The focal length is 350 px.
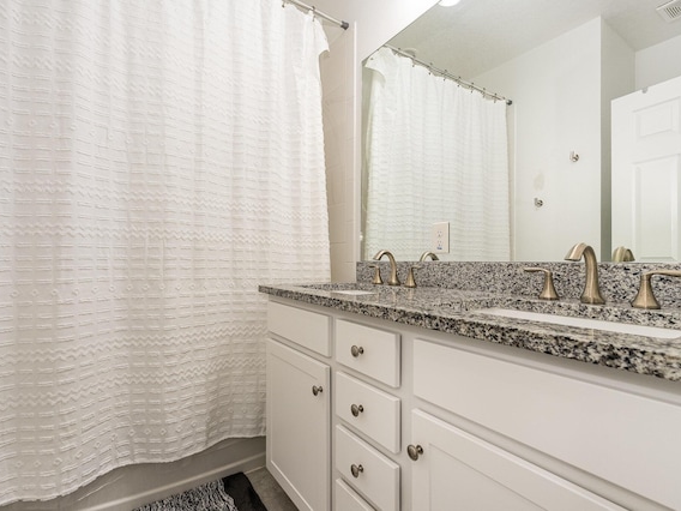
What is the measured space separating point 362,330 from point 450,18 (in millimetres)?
1230

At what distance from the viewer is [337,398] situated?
94 cm

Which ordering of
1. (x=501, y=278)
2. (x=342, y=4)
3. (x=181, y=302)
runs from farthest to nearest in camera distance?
1. (x=342, y=4)
2. (x=181, y=302)
3. (x=501, y=278)

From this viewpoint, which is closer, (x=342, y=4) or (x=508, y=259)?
(x=508, y=259)

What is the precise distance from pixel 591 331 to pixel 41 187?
1420mm

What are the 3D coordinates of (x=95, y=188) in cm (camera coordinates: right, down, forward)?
(-80, -22, 116)

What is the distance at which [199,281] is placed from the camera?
1.35 m

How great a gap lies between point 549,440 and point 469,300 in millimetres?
457

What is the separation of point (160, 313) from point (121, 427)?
0.41 metres

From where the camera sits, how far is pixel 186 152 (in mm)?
1331

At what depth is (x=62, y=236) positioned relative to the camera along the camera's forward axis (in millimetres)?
1094

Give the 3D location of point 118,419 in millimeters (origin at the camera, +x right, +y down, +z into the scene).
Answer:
(-765, 563, 1215)

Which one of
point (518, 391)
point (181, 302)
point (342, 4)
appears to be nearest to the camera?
point (518, 391)

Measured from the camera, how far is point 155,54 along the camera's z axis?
4.17 feet

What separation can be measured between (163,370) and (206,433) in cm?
32

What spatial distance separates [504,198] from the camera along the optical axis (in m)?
1.17

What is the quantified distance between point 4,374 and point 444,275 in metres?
1.41

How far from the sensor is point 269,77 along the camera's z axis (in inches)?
60.2

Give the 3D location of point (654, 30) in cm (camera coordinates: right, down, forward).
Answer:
(74, -53, 84)

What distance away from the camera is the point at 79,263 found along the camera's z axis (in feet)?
3.69

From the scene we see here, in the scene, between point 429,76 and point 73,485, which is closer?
point 73,485

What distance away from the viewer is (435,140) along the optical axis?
1.41m
